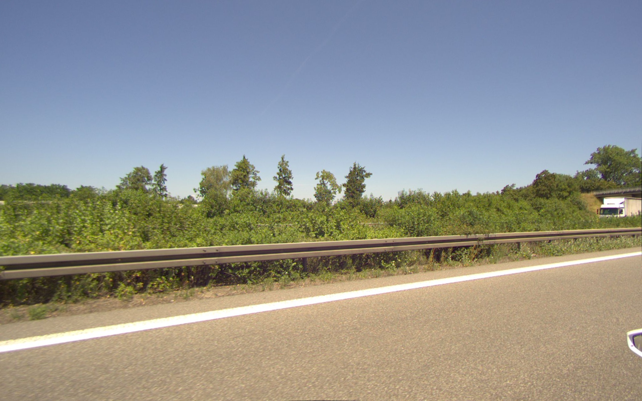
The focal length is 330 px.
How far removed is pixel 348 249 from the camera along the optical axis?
7.12 metres

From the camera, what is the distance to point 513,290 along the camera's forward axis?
19.1 feet

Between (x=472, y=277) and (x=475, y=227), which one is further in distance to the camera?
(x=475, y=227)

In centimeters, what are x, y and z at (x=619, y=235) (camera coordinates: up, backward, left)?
(-134, -1397, -1255)

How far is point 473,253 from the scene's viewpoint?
9.18 m

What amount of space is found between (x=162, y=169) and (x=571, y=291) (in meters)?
76.4

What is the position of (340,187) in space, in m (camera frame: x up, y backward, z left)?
(2.78, -62.37, -3.17)

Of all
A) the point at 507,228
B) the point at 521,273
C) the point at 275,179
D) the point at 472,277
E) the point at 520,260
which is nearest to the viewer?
the point at 472,277

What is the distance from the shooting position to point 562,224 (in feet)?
42.5

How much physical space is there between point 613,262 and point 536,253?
1.82 m

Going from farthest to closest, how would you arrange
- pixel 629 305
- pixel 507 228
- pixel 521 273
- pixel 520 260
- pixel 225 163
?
pixel 225 163, pixel 507 228, pixel 520 260, pixel 521 273, pixel 629 305

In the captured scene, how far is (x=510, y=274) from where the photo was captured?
23.4 ft

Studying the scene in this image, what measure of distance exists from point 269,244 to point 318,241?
1.06 meters

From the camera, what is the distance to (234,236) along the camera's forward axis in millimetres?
6383

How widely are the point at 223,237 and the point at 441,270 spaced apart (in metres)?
4.79

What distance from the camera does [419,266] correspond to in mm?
7923

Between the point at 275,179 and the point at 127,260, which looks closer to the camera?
the point at 127,260

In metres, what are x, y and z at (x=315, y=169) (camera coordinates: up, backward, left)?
(6.09, -62.94, 1.44)

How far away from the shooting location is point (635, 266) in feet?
27.5

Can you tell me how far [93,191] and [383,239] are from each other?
30075 mm

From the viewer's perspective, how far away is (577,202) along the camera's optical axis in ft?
230

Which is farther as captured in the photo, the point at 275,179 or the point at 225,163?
the point at 225,163

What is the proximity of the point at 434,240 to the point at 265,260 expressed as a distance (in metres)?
4.48
